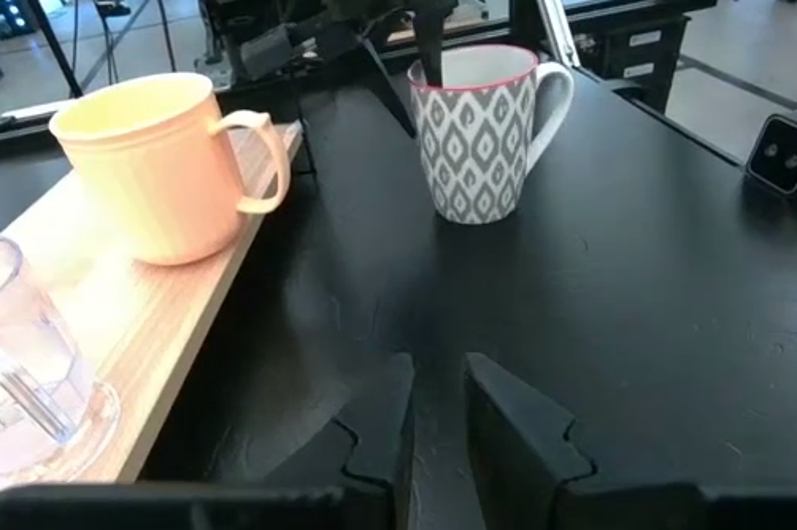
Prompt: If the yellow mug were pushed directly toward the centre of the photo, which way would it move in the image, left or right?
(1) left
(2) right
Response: 2

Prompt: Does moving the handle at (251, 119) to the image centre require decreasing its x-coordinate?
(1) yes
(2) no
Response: 2

